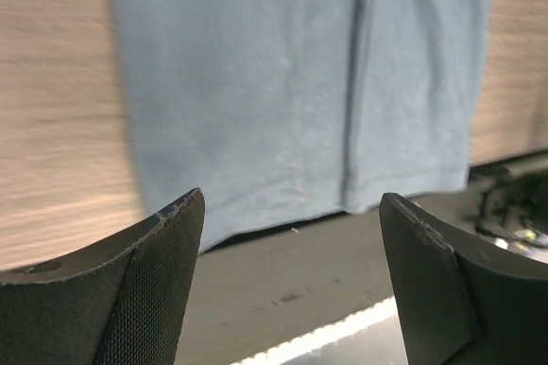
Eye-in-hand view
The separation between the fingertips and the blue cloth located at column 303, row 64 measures 10.1 cm.
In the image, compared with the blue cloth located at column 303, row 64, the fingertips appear lower.
